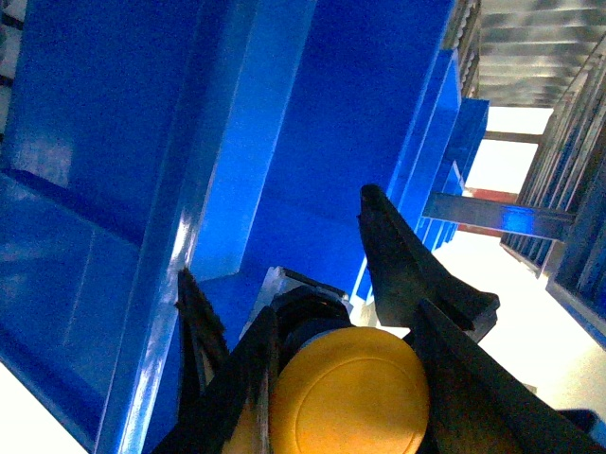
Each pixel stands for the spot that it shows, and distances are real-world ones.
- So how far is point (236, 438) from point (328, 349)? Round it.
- approx 1 in
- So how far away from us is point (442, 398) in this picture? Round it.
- The camera is 4 in from point (442, 398).
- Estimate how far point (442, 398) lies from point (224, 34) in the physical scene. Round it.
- About 5 in, straight-line.
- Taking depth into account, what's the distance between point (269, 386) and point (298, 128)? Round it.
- Estimated: 17 in.
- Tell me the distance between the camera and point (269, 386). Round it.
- I'd estimate 3 in.
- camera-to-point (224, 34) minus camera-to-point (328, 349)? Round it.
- It's 2 in farther away.
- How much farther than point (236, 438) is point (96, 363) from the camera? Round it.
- Estimated 4 in.
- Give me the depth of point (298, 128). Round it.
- Roughly 19 in from the viewpoint.
